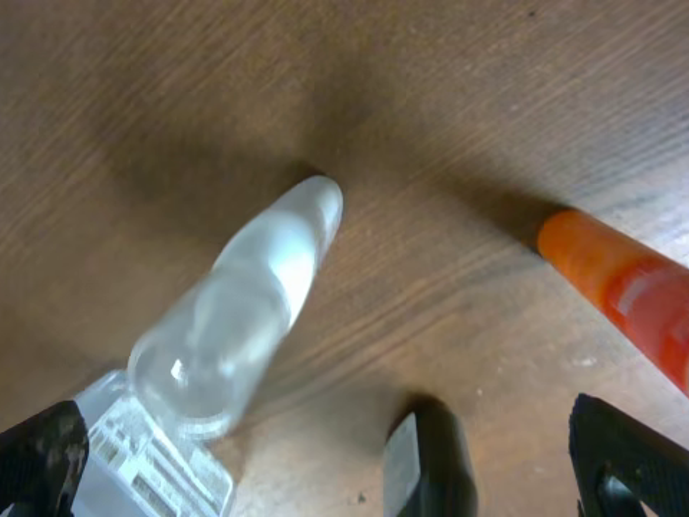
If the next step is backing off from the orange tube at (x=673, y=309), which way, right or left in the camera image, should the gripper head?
Left
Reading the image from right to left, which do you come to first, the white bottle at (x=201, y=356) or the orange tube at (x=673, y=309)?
The orange tube
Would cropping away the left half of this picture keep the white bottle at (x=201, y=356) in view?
No
